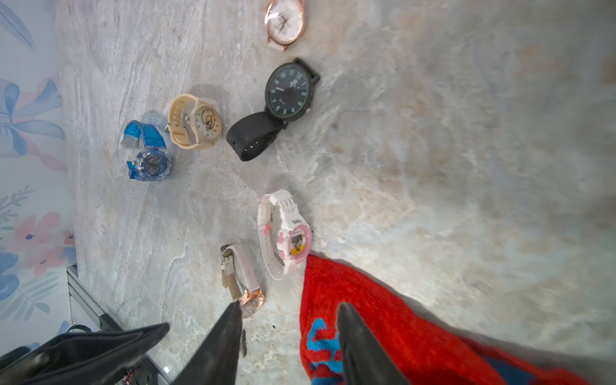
Operator: Is the beige watch at column 204, row 119 neither right of the centre nor in the exact middle of the photo?
Robot: Yes
Operator: If a grasp were aimed at the exact centre of this view, on which side of the gripper would the beige watch at column 204, row 119 be, right or left?
Robot: Left
Operator: If this image were rotated 180 degrees, which side of the blue watch at column 150, row 167 would the gripper be on, left or right?
Robot: Left
